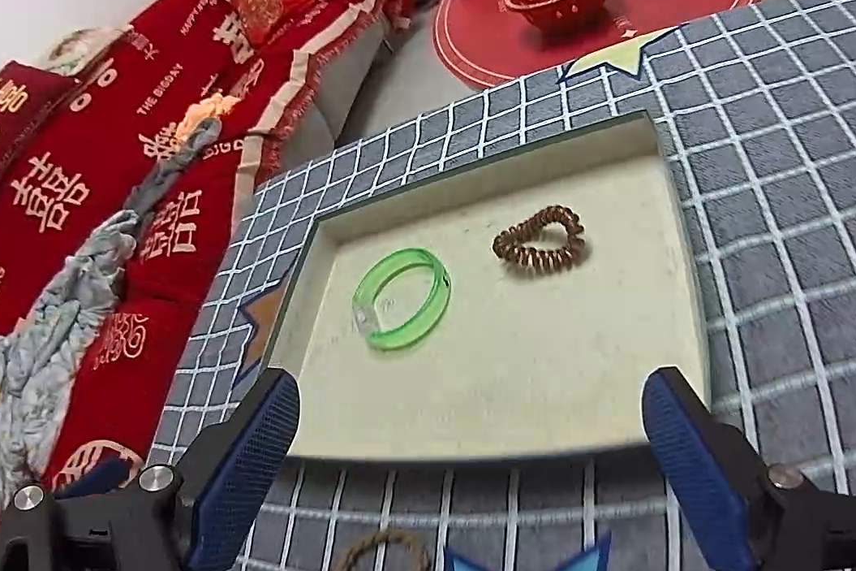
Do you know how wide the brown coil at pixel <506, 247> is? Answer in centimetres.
5.0 cm.
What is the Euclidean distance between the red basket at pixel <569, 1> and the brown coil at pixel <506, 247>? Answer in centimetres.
52.3 cm.
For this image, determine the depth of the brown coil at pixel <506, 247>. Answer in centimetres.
31.7 cm.
